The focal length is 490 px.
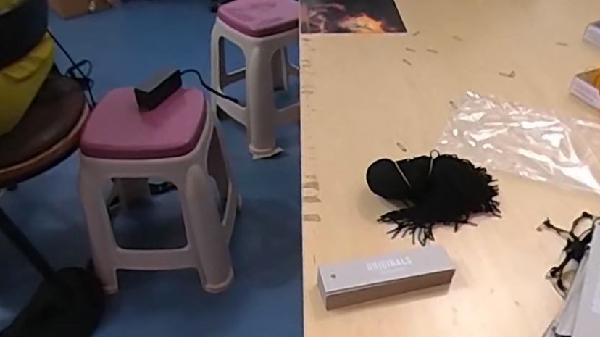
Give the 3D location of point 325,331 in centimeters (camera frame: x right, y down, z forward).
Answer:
(2.2, 14.4, 44.0)

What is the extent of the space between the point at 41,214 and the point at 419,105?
4.493 feet

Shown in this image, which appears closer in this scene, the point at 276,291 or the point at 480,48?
the point at 480,48

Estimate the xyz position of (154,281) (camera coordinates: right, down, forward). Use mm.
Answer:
(-401, 312, 1372)

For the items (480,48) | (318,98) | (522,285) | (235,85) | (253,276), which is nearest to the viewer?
(522,285)

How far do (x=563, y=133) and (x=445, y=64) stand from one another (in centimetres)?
22.7

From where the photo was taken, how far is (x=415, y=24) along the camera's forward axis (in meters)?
0.90

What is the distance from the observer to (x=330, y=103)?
0.73 meters

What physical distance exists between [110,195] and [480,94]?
4.470 ft

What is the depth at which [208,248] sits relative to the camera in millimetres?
1339

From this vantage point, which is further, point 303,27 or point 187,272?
point 187,272

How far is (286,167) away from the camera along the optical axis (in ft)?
5.70

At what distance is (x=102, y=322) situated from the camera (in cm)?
129.0

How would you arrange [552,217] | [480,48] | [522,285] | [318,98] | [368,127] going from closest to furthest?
[522,285], [552,217], [368,127], [318,98], [480,48]

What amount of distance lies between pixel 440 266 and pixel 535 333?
0.315 feet

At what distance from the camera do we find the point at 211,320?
1323mm

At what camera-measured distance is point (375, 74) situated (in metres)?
0.79

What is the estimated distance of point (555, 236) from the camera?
0.52 m

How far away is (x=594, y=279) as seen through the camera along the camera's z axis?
15.17 inches

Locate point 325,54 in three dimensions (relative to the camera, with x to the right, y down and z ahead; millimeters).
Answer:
(45, -198, 855)

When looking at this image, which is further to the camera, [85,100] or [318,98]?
[85,100]

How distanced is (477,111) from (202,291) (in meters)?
0.96

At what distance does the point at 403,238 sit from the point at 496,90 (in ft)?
1.13
